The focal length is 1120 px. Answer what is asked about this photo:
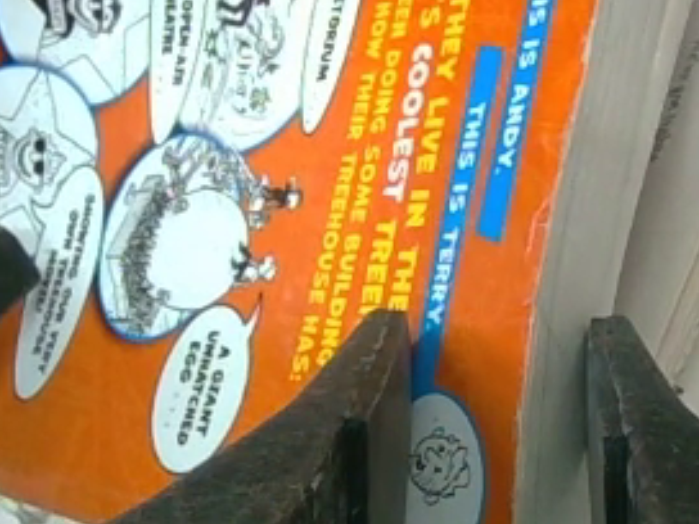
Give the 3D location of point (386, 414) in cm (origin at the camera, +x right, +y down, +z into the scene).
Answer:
(0.4, 1.6, 11.6)

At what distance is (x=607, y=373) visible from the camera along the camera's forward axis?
0.116m

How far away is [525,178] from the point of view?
144 millimetres

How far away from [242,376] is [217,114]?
1.88 inches

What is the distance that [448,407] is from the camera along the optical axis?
147 mm

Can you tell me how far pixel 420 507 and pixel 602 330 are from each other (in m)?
0.036

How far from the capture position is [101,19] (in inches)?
8.48

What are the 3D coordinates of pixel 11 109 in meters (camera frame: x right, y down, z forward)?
(-0.063, -0.030, 0.226)

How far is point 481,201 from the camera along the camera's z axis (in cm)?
14.9

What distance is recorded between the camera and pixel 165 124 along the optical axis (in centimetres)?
20.6

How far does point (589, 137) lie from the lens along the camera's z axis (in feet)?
0.459

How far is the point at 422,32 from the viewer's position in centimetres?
16.7

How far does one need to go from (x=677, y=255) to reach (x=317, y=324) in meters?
0.054

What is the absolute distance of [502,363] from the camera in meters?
0.142

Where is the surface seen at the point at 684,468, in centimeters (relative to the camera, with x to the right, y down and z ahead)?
(2.7, 1.7, 8.9)

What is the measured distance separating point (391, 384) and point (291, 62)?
8.2cm

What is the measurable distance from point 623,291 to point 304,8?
0.239ft
